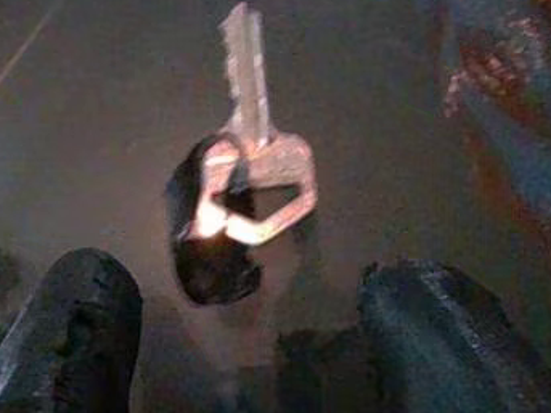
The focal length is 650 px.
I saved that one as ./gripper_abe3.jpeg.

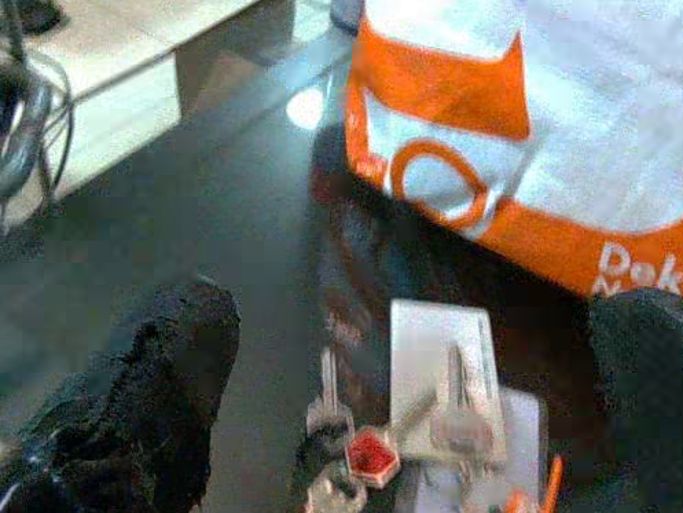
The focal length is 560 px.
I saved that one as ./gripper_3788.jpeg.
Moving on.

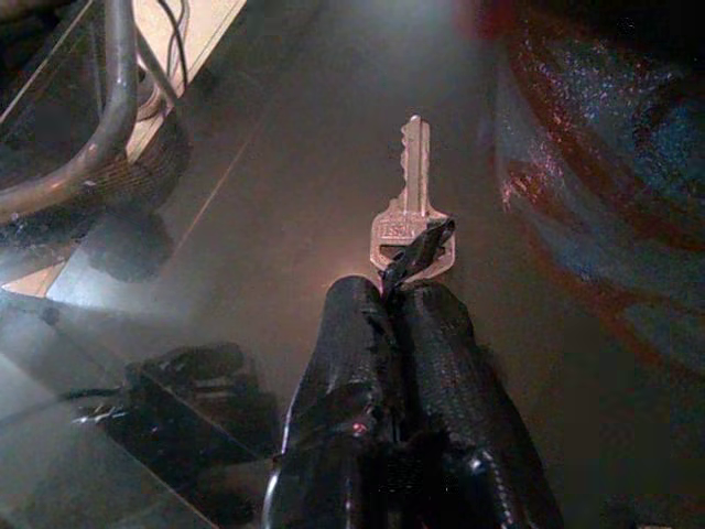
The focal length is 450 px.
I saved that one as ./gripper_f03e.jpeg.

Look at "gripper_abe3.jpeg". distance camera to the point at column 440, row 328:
7.9 cm
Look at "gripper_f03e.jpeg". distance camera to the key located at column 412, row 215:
12.6 cm
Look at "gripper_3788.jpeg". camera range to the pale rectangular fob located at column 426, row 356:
26.7 cm
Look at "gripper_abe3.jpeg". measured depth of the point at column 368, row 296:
9.0 cm
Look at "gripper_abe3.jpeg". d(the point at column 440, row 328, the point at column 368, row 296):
1.3 cm
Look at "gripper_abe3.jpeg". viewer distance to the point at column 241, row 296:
12.2 cm
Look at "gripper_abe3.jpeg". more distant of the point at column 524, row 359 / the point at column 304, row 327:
the point at column 304, row 327
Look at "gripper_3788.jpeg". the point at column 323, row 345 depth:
27.2 cm
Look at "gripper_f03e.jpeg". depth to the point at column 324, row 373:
6.6 cm
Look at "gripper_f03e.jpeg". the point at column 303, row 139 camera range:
18.2 cm
